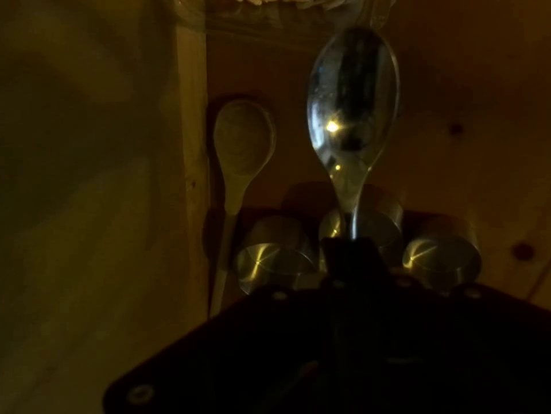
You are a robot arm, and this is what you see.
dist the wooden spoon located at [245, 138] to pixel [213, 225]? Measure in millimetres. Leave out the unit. 117
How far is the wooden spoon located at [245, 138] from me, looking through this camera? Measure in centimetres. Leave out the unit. 35.7
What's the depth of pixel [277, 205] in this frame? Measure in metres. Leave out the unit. 0.398
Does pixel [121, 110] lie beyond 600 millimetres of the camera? No
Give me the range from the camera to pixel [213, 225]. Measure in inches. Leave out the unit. 17.1
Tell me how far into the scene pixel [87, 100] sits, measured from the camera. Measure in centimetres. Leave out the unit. 23.3
